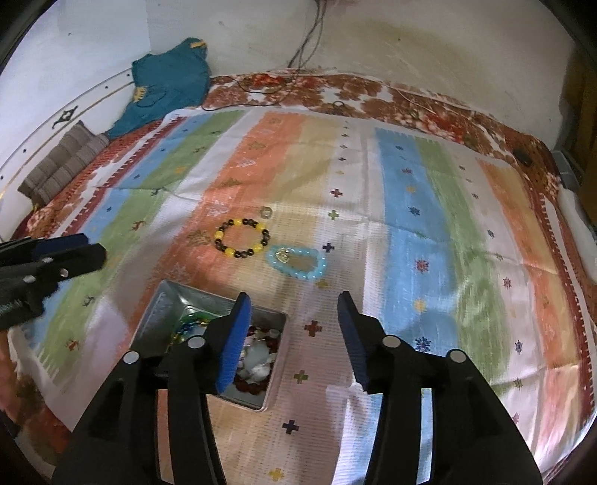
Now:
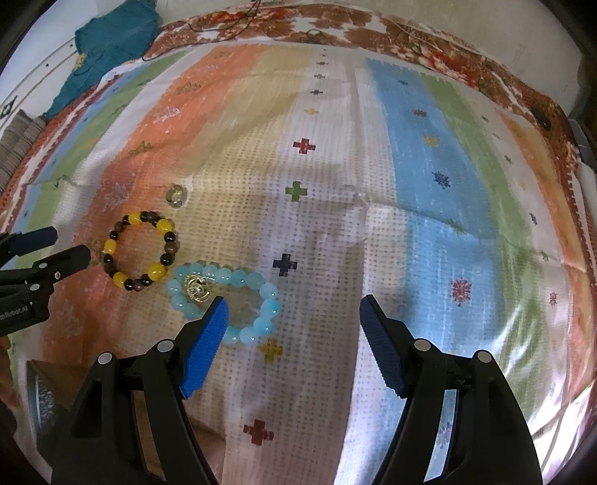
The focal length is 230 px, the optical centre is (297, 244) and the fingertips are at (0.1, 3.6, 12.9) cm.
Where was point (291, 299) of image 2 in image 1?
[331, 262]
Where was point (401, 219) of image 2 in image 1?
[385, 228]
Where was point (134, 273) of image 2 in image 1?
[240, 249]
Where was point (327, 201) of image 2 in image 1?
[348, 220]
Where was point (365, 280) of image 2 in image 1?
[367, 255]
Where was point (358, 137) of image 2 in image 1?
[366, 188]
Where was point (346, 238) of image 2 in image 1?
[358, 237]
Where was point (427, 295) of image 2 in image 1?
[400, 264]
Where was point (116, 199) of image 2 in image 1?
[217, 210]
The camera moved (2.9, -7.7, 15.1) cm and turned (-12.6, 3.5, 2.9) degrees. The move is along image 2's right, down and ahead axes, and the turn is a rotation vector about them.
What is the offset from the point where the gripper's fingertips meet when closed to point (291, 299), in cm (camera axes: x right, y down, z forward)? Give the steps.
In image 1: (331, 262)
Lens distortion: small
Corrected for the turn = (331, 262) rotated by (12.6, -3.5, -2.9) degrees = (316, 210)
Shift in y = 210 − 299 = -89 px
Pixels from centre = 210 − 244 = -34 px
Depth = (focal length × move down − pixels from centre × move ahead) / shift = (230 × (-7.7) − (-34) × 15.1) / (-89) = (-1771 − (-513.4)) / (-89) = -1257.6 / (-89) = 14.1 cm
Right of the camera = (x − centre x) × depth / focal length = (291 − 297) × 14.1 / 230 = -0.4 cm
Down from the camera = (y − centre y) × depth / focal length = (299 − 244) × 14.1 / 230 = 3.4 cm
Offset = (right, down, depth) − fingertips = (-0.4, 3.4, 14.1) − (0.1, 3.6, 12.9) = (-0.5, -0.2, 1.2) cm
Is that point where the fingertips would close? maybe
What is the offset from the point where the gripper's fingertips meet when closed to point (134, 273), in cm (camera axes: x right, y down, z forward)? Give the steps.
In image 1: (240, 249)
Lens distortion: too large to triangulate
Depth by eye ≈ 14.4 cm
Right of the camera ≈ -12.6 cm
Down from the camera ≈ 2.3 cm
Offset = (right, down, depth) − fingertips = (-12.6, 2.3, 14.4) − (0.1, 3.6, 12.9) = (-12.7, -1.3, 1.5) cm
Is that point where the fingertips would close? no
